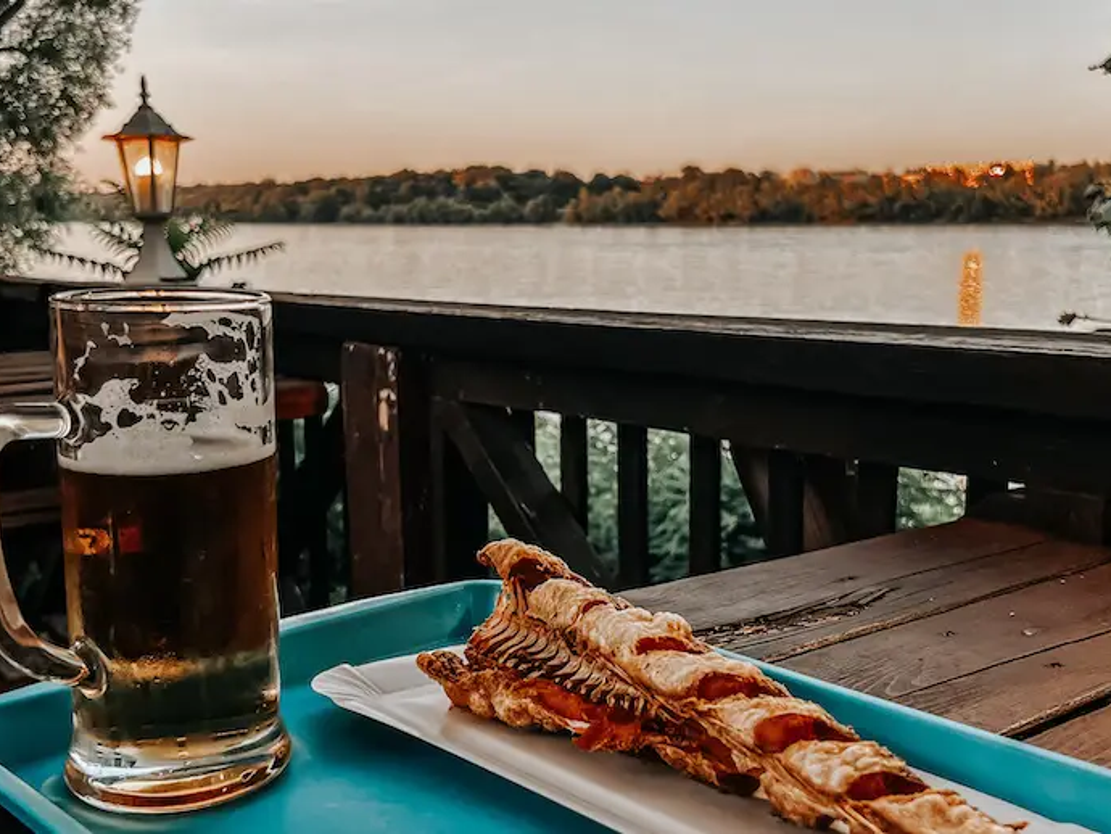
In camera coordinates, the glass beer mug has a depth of seventy centimetres.
